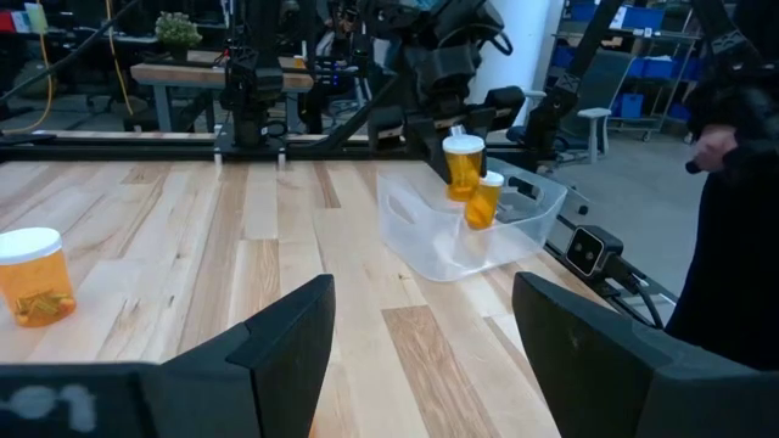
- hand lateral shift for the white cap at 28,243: Left: 28.6 centimetres
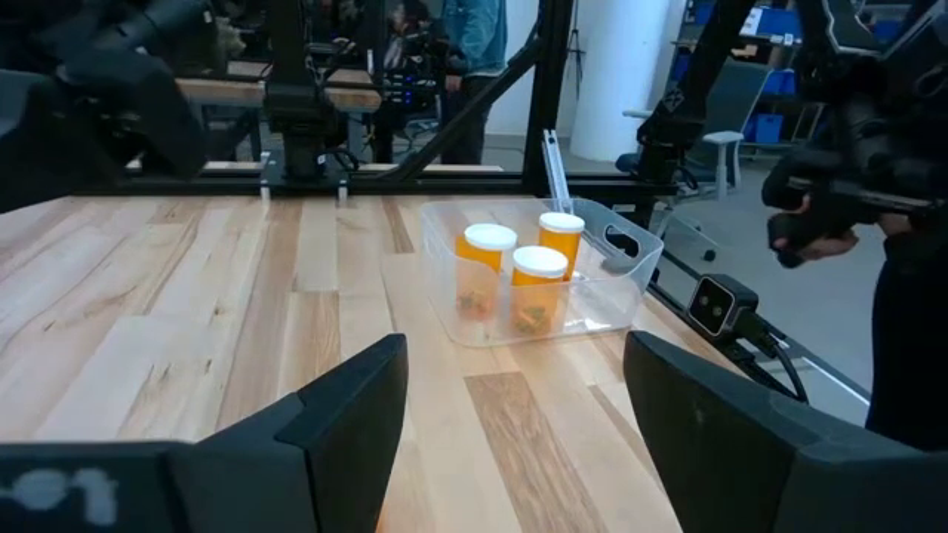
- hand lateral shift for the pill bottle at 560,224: Right: 6.3 centimetres
